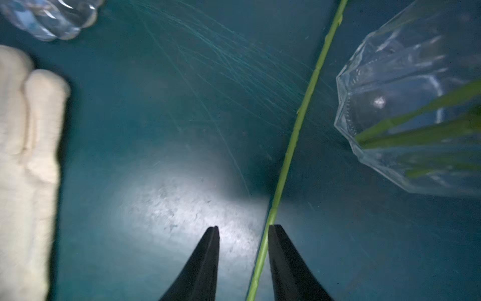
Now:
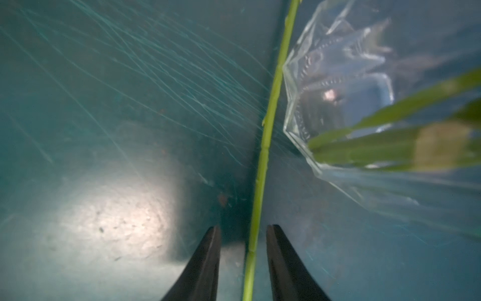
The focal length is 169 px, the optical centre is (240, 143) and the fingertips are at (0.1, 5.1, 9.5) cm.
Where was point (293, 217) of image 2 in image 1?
[339, 200]
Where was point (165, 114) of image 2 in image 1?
[248, 108]
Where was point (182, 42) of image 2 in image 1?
[263, 61]
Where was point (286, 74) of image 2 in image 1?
[339, 83]
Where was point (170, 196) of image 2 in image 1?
[245, 165]
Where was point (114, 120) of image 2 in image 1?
[217, 110]
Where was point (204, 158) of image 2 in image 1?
[270, 141]
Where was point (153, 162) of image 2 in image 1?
[237, 140]
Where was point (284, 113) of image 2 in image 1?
[335, 113]
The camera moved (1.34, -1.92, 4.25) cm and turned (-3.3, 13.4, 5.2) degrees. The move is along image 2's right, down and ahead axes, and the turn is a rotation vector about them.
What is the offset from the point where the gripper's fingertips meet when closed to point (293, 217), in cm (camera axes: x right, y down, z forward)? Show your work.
In image 1: (339, 200)
Lens distortion: small
Without the rotation = (339, 200) rotated by (3.3, -13.4, -5.2) degrees = (294, 178)
Disparity in y = 178 - 217 = -39 px
Pixels from centre = 178 - 143 = 35 px
Depth = (focal length * move down - pixels from centre * move ahead) / disparity = (169 * (-1.92) - 35 * 4.25) / (-39) = (-324.48 - 148.75) / (-39) = -473.23 / (-39) = 12.1 cm
Right of the camera: about 3.9 cm
Down from the camera: about 4.9 cm
From the fingertips = (right, down, depth) - fingertips = (3.9, 4.9, 12.1) - (0.1, 5.1, 9.5) = (3.8, -0.2, 2.6) cm
Would closing now pinch that exact spot? no
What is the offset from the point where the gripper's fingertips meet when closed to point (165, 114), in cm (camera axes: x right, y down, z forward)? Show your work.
In image 1: (248, 108)
Lens distortion: small
Without the rotation = (248, 108) rotated by (3.3, -13.4, -5.2) degrees = (204, 98)
Disparity in x = 204 - 165 = 39 px
Pixels from centre = 204 - 240 = -36 px
Depth = (focal length * move right - pixels from centre * move ahead) / disparity = (169 * 1.34 - (-36) * 4.25) / 39 = (226.46 - (-153)) / 39 = 379.46 / 39 = 9.7 cm
Right of the camera = (x - centre x) * depth / focal length = (165 - 240) * 9.7 / 169 = -4.3 cm
Down from the camera = (y - centre y) * depth / focal length = (114 - 143) * 9.7 / 169 = -1.7 cm
From the fingertips = (right, down, depth) - fingertips = (-4.3, -1.7, 9.7) - (0.1, 5.1, 9.5) = (-4.4, -6.8, 0.2) cm
Would closing now pinch that exact spot? no
